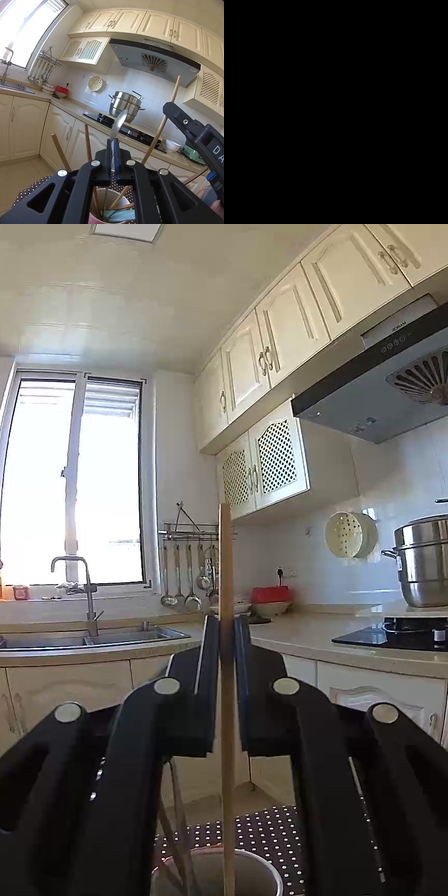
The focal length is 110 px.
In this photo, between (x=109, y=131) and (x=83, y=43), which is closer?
(x=109, y=131)

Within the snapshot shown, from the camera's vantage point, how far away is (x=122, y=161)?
0.278 ft

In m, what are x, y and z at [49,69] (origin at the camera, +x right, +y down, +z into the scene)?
(-0.966, -0.663, 1.339)

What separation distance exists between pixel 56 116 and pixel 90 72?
921 mm

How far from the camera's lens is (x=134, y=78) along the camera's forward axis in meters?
1.329

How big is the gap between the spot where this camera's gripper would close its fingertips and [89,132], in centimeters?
71.4

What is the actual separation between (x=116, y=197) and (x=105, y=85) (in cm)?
141.7

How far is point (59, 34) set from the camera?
1.178m

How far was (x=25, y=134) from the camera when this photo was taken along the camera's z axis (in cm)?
79.2

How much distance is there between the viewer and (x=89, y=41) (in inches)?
49.26

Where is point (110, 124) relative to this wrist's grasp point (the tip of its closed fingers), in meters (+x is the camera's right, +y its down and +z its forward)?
(-0.009, 0.074, 0.831)

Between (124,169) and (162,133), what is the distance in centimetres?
124.8

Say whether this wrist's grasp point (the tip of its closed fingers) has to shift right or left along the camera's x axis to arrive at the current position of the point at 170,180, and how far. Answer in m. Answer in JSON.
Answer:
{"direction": "right", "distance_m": 0.043}

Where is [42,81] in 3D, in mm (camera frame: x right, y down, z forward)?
(-1051, -476, 1302)

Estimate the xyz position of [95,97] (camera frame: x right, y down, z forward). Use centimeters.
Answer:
(-23.9, -20.1, 149.7)

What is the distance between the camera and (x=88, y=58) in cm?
121.0

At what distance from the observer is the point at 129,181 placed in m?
0.065

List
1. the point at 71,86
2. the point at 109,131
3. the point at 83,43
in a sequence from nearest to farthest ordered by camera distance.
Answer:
the point at 109,131, the point at 83,43, the point at 71,86

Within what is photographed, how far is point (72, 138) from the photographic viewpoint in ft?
2.838

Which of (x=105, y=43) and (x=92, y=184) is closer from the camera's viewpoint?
(x=92, y=184)

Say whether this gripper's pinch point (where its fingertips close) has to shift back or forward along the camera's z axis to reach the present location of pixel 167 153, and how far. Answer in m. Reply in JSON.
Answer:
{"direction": "forward", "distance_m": 0.573}

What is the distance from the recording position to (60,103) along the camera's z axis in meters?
1.007

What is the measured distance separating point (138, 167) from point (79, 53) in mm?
1564

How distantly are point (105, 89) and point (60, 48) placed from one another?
1023 mm

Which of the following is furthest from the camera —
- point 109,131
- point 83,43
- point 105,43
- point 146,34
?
point 83,43

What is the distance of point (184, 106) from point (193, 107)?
120 mm

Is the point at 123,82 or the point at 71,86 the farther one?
the point at 71,86
